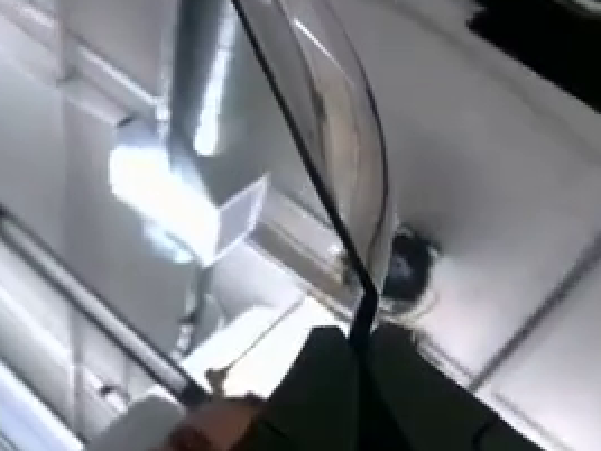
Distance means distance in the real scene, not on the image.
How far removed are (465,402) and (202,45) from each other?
7.296ft

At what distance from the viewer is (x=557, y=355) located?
249.5cm

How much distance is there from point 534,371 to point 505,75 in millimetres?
1077

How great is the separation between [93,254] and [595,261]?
2.692 metres

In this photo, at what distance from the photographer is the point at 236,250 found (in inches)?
128.66

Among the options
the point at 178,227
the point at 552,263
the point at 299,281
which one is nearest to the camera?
the point at 552,263

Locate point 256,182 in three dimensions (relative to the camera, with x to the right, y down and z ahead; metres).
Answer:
(-0.165, -0.157, 2.706)

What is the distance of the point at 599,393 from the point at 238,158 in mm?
1501

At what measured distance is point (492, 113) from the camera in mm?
2223

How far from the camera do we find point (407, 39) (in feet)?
7.379

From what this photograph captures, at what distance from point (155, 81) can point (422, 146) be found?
1205mm

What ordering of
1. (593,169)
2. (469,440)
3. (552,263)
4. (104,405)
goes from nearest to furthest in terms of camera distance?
(469,440) < (593,169) < (552,263) < (104,405)

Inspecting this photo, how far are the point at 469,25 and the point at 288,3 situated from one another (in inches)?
22.81

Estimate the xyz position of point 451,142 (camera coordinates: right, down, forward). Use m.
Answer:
(0.485, -0.266, 2.364)

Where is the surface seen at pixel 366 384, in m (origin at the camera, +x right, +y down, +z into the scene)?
(0.008, 0.019, 0.086)

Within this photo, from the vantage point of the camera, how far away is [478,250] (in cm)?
255.0

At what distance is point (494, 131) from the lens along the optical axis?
225.3 cm

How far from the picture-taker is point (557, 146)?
85.25 inches

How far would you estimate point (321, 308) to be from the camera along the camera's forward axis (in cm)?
289.5

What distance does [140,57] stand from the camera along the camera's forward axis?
299.4 centimetres

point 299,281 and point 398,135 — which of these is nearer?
point 398,135

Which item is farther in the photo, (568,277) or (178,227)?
(178,227)
